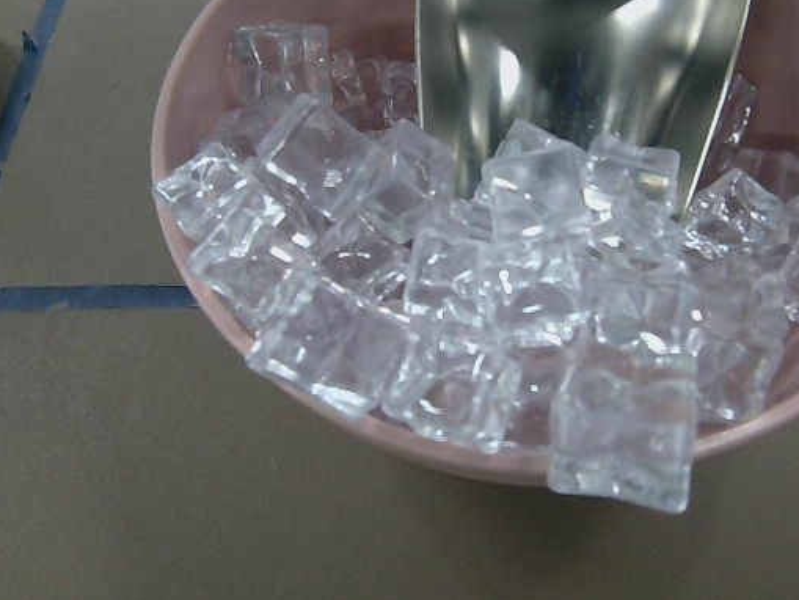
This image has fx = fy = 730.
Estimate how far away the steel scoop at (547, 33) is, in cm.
22.3
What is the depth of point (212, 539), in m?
0.229
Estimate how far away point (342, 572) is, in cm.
22.5
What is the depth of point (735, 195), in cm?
21.9
